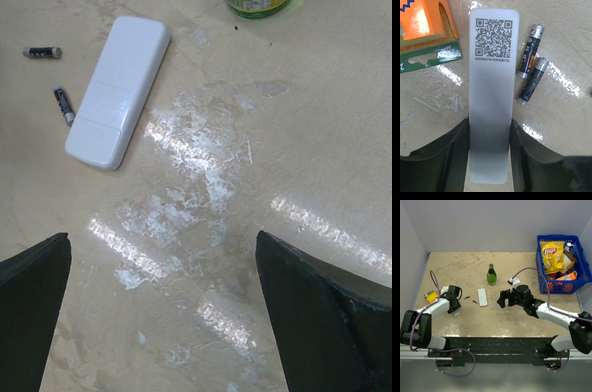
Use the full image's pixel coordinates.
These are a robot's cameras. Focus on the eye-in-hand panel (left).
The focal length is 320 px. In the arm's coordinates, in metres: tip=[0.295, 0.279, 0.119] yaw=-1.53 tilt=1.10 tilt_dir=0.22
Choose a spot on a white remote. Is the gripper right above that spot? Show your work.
White remote: pixel (119, 86)
Spot straight below the gripper: (209, 249)
Gap right in the image ~ -0.068 m
Gap up in the image ~ 0.136 m
Image right, in the arm's axes = (cos(yaw), sin(yaw)) = (cos(-1.53), sin(-1.53)) = (0.041, -0.999)
Image up, in the arm's axes = (-sin(yaw), cos(yaw)) = (0.999, 0.041)
Move = gap right * image right + gap up * image up = -0.068 * (0.041, -0.999) + 0.136 * (0.999, 0.041) = (0.133, 0.074) m
Goal = tip + move = (0.295, 0.279) + (0.133, 0.074) = (0.428, 0.353) m
Length of the move = sqrt(0.133**2 + 0.074**2) = 0.152 m
Lined up (within 0.02 m)? 0.152 >= 0.02, so no
